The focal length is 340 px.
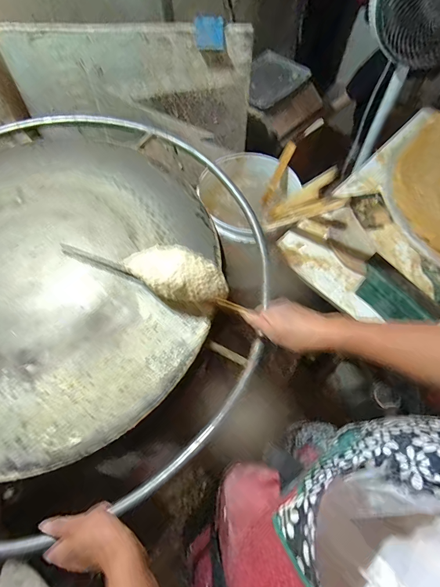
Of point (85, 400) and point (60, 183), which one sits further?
point (60, 183)

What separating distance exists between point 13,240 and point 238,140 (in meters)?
0.706

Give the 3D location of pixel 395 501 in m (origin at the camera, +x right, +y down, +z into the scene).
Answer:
(0.097, 0.115, 0.187)

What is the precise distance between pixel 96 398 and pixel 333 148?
1.413 m

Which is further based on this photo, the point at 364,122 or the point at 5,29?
the point at 364,122

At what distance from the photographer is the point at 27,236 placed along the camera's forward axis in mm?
609

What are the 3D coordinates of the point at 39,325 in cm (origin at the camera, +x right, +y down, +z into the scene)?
(-28.7, 5.0, 53.6)

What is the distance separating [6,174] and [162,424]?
3.201 feet

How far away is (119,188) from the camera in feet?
2.189

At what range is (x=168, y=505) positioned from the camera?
113.2cm

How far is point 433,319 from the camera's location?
2.349ft

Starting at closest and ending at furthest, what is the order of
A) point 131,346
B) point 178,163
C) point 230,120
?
point 131,346, point 230,120, point 178,163

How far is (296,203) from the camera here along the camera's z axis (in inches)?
34.37

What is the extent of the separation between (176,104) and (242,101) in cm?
18.5

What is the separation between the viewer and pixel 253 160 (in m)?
0.980

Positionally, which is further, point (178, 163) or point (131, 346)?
point (178, 163)

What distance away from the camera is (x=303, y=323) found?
46.3cm

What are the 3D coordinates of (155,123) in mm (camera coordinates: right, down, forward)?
(-184, -488, 969)

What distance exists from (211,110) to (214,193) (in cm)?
23.1

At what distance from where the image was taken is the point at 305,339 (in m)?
0.451

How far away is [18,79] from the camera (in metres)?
0.857

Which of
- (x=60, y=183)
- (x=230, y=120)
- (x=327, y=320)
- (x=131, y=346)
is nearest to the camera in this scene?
(x=327, y=320)

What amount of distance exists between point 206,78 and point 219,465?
4.089 ft
